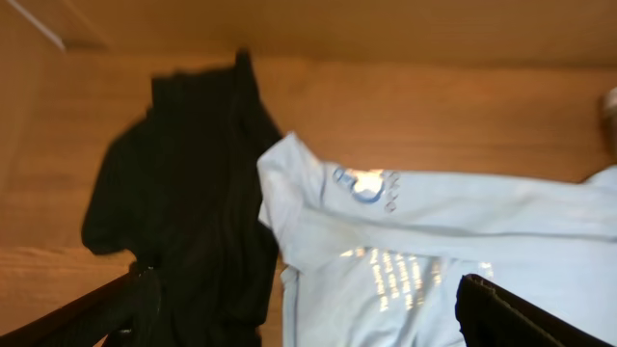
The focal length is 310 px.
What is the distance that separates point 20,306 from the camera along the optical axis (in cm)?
47.4

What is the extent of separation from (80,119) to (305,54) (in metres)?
0.426

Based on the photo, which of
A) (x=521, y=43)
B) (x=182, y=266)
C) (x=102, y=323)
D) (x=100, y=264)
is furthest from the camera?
(x=521, y=43)

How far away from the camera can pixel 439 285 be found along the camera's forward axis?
0.484 m

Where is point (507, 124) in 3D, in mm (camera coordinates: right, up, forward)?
(357, 90, 561)

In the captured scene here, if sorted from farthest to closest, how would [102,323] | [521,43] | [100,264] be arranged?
[521,43], [100,264], [102,323]

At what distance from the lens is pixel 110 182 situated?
51.3 centimetres

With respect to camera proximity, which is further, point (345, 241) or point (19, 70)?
point (19, 70)

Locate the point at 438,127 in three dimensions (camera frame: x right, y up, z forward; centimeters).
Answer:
(22.9, 8.4, 55.9)

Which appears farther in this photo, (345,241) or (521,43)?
(521,43)

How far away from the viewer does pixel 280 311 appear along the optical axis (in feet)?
1.559

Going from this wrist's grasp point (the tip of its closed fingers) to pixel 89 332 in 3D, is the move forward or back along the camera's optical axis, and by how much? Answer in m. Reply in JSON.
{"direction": "back", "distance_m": 0.029}

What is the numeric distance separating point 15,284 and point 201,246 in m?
0.302

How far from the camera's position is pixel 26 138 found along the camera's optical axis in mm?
551

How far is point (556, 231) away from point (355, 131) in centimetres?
36.9

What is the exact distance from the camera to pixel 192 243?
0.469m

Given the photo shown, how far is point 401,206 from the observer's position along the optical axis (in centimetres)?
51.9

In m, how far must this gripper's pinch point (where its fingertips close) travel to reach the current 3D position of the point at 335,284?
0.414

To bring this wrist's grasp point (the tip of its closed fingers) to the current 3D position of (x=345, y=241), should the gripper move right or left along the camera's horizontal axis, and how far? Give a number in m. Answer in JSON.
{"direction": "right", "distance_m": 0.055}

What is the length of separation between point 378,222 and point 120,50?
22.79 inches

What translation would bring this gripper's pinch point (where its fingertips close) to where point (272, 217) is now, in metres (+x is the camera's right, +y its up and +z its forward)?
(-0.054, -0.029, 0.365)

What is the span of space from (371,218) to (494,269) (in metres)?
0.208

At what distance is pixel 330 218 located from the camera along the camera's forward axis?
47.9 centimetres

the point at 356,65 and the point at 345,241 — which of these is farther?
the point at 356,65

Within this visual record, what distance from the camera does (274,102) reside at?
0.572m

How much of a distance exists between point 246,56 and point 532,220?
0.565 meters

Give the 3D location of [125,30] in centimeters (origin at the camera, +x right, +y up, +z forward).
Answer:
(-32.4, 25.3, 54.5)
